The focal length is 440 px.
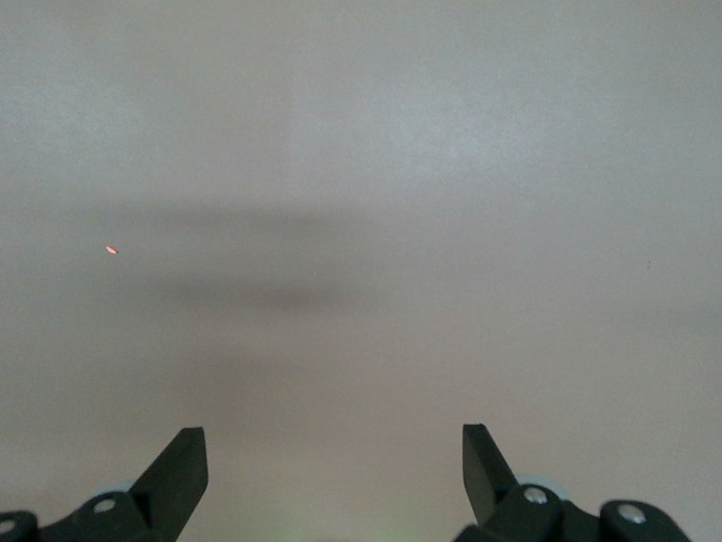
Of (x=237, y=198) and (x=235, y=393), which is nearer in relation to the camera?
(x=237, y=198)

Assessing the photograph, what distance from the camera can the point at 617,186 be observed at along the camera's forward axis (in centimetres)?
54.1

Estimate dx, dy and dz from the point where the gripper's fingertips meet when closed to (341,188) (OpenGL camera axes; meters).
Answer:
(-0.017, 0.166, -0.382)

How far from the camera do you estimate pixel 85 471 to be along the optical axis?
25.40 inches

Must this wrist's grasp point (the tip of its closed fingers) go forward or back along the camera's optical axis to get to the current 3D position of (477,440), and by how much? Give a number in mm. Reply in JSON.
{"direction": "back", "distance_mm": 29}

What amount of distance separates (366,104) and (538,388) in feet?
1.458

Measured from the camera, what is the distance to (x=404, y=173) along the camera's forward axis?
54.1cm

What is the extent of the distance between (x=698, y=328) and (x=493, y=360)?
0.912 ft

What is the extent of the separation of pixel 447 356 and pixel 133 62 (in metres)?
0.537

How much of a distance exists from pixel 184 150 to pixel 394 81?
0.270 metres

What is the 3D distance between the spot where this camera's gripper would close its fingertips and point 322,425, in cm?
48.7

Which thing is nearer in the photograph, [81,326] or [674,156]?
[674,156]

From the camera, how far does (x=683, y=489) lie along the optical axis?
0.640 m

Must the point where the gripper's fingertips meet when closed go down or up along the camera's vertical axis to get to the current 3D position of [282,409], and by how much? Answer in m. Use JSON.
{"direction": "down", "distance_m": 0.133}

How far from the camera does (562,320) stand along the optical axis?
583 millimetres

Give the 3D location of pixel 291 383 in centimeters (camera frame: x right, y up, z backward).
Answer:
(-10.1, -15.4, -60.8)

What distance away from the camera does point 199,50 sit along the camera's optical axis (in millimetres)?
510

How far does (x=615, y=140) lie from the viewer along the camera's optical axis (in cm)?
52.9

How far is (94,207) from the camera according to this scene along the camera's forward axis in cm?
55.3

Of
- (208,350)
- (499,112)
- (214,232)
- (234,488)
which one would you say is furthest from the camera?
(234,488)

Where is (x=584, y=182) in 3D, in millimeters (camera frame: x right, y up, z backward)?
(276, 113, -541)

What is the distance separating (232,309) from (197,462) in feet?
1.498

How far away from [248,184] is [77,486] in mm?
529

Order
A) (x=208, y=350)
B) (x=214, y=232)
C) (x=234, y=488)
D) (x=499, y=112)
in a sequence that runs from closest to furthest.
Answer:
1. (x=499, y=112)
2. (x=214, y=232)
3. (x=208, y=350)
4. (x=234, y=488)

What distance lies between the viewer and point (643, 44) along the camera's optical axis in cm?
50.4

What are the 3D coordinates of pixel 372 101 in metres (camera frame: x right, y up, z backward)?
(0.011, 0.206, -0.522)

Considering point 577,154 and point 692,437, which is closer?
point 577,154
